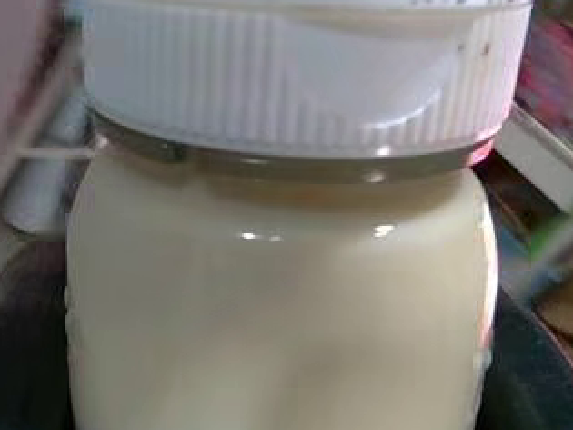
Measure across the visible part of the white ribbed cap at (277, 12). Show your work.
Physical size ≈ 3.8 cm
Edge pixels: (84, 7), (526, 19)
Apparent size = √((526 - 84)² + (19 - 7)²) = 442 px
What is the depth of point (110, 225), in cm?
6.2
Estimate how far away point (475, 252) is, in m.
0.06
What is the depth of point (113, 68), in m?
0.06
